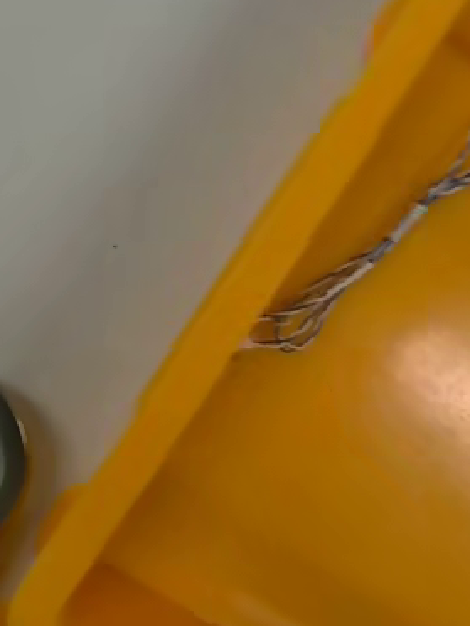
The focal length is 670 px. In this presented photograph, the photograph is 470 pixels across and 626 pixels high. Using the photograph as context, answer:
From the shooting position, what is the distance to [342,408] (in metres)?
0.295

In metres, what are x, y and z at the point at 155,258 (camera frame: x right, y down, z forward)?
(-0.033, -0.022, 0.273)

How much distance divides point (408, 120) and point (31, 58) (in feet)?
0.515

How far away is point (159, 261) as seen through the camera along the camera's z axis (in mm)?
273

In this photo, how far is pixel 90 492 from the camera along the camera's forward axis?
0.683 ft

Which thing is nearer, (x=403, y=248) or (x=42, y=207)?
(x=42, y=207)

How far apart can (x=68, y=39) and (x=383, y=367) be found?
188 mm

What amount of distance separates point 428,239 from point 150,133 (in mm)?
127

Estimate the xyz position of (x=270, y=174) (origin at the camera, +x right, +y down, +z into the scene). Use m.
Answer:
(0.014, -0.057, 0.281)

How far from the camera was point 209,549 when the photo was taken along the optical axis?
286 millimetres

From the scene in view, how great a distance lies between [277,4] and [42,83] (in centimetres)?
9.9

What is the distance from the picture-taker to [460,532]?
31.3cm

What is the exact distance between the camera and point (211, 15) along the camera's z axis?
27.0 cm

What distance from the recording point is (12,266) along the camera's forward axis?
261 millimetres

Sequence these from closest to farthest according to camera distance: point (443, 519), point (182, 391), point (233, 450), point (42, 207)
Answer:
point (182, 391)
point (42, 207)
point (233, 450)
point (443, 519)

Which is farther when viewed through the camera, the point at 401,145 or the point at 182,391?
the point at 401,145

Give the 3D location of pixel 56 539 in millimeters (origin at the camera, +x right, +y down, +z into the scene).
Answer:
(-58, 73, 207)

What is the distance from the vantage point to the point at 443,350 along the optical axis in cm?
30.4

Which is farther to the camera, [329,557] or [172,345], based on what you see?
[329,557]

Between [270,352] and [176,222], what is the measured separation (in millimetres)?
68

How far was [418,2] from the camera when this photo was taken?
0.212m

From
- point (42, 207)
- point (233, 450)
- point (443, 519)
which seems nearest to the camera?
point (42, 207)

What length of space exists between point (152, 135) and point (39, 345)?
0.316ft
